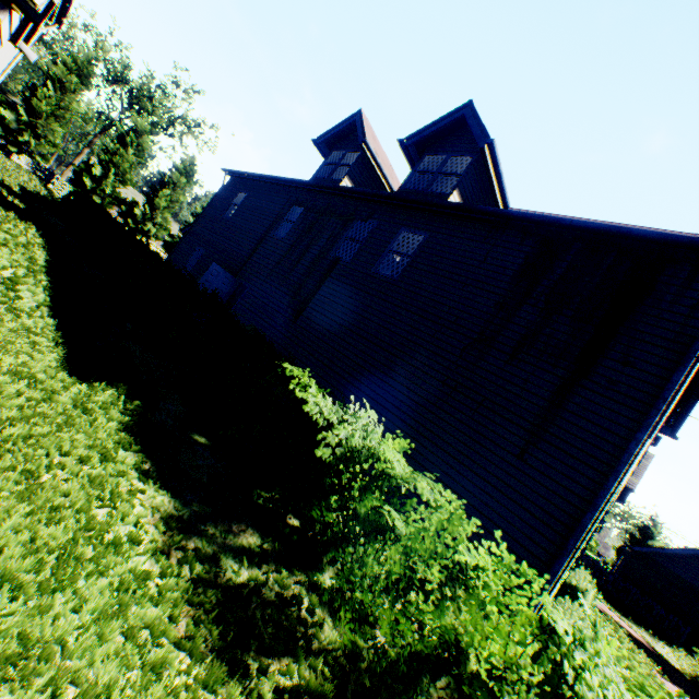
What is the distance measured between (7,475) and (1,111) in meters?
46.0

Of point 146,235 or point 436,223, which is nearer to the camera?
point 436,223

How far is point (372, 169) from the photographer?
14.0 m

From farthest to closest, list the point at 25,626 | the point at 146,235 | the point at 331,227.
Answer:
the point at 146,235 → the point at 331,227 → the point at 25,626

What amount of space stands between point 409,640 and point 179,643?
156cm

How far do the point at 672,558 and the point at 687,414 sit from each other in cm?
1930

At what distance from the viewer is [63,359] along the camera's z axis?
3.64 m

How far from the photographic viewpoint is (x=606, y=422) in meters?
5.76

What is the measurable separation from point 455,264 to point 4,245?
879cm

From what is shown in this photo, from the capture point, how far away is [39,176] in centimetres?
3519

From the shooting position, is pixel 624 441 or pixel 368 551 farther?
pixel 624 441

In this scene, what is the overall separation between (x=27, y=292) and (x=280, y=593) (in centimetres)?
510

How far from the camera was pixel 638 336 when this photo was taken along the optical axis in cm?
604

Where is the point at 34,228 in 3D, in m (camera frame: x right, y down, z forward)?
(-7.48, -2.87, 8.30)

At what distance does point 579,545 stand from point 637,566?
2817 centimetres

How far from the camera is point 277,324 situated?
447 inches

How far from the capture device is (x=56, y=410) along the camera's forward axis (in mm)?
2918

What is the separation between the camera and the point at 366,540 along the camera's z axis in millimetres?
3092

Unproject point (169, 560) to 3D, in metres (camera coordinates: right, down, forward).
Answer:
(-1.31, 1.54, 2.55)

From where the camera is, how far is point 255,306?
12477 mm

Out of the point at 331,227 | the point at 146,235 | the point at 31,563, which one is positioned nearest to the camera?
the point at 31,563

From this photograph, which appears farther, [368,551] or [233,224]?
[233,224]

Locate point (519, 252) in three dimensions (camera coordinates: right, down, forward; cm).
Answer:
(385, -219, 793)
